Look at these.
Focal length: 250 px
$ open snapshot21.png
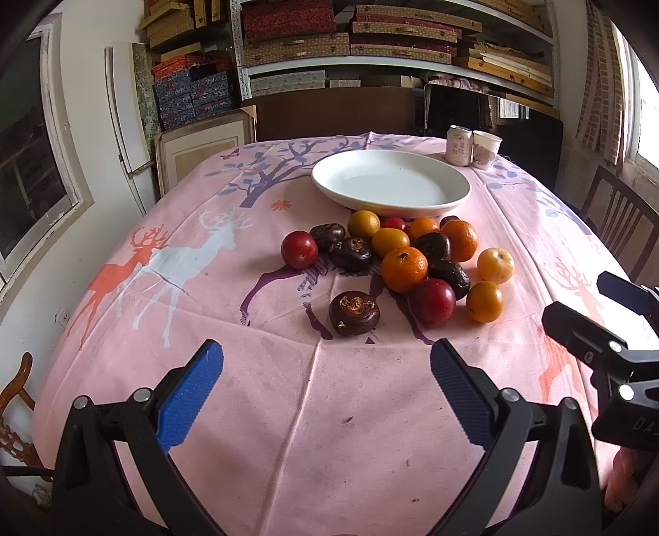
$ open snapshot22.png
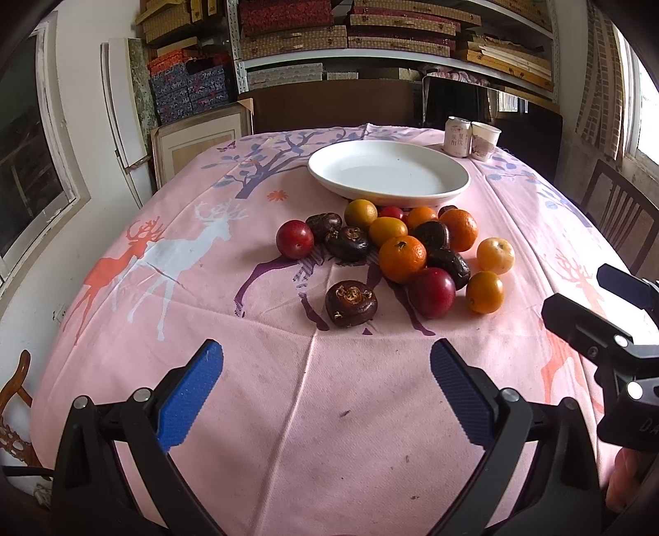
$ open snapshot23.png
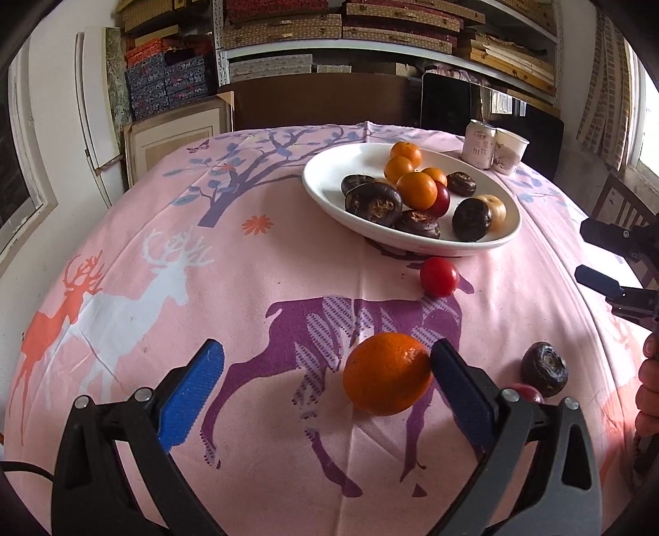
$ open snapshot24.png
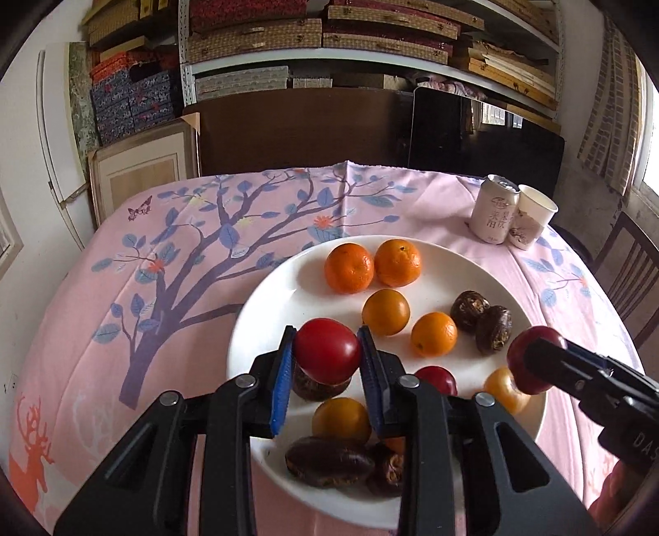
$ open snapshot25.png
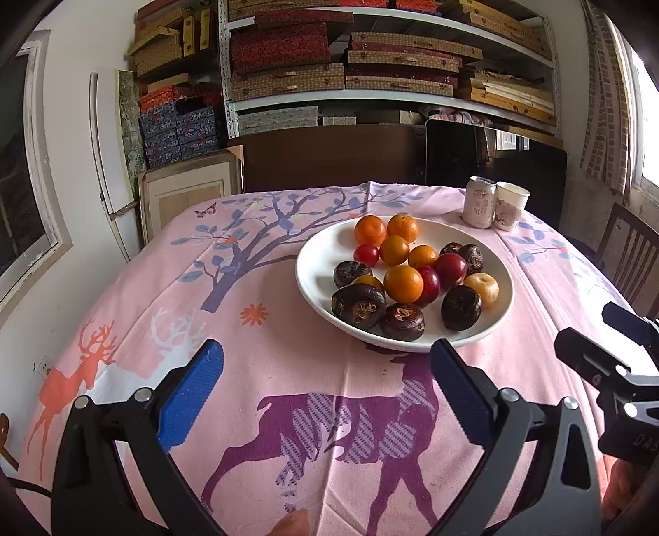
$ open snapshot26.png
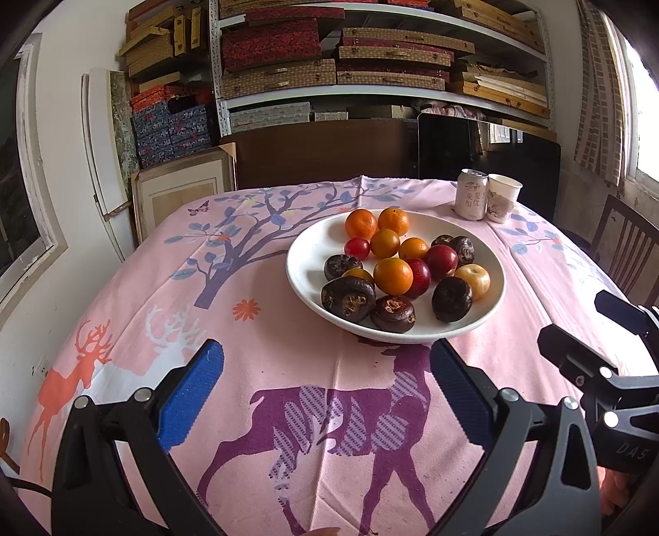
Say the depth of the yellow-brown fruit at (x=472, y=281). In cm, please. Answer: 22.3 cm
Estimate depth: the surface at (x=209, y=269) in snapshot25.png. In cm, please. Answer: 34.5 cm
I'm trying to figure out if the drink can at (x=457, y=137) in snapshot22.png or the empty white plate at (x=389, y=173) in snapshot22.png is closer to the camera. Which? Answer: The empty white plate
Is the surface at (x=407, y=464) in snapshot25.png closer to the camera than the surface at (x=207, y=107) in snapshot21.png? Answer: Yes
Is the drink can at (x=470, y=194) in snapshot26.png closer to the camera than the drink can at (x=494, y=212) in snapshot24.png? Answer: No
